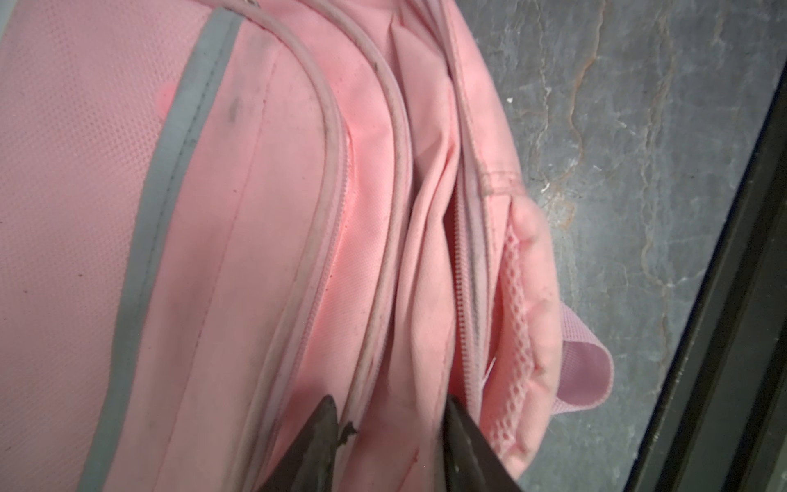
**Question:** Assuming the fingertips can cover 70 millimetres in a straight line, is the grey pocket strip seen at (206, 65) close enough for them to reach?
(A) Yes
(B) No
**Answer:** B

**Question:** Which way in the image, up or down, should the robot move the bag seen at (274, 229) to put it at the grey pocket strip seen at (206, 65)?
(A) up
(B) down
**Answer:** A

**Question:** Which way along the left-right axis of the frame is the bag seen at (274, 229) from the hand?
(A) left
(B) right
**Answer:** A

